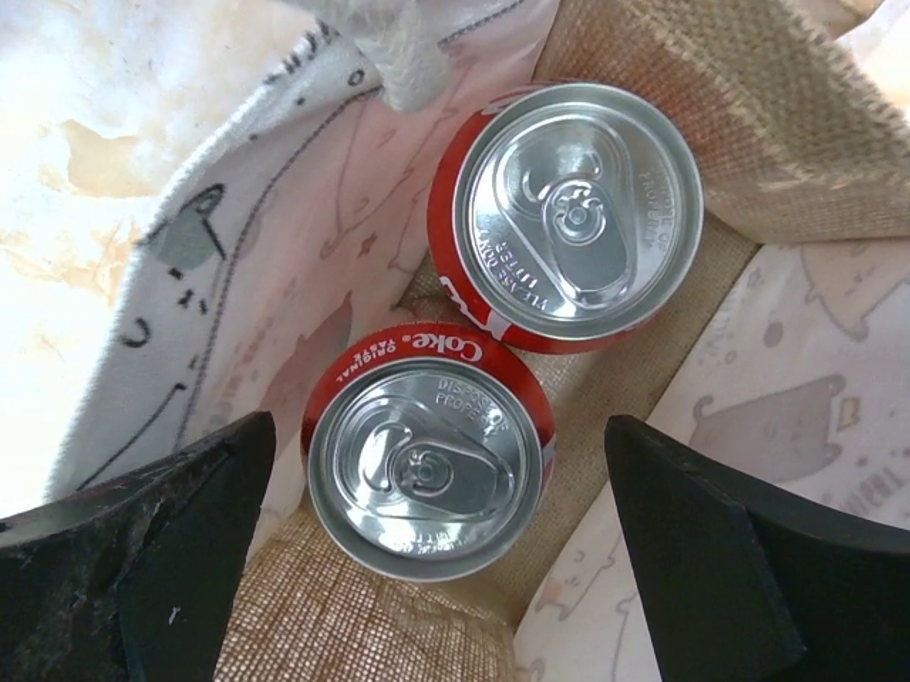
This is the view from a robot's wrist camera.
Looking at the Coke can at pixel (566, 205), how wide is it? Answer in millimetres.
58 mm.
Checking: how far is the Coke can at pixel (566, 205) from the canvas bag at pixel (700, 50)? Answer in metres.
0.036 m.
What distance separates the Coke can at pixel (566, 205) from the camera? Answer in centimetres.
11.5 cm.
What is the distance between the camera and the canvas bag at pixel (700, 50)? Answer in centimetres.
9.9 cm.
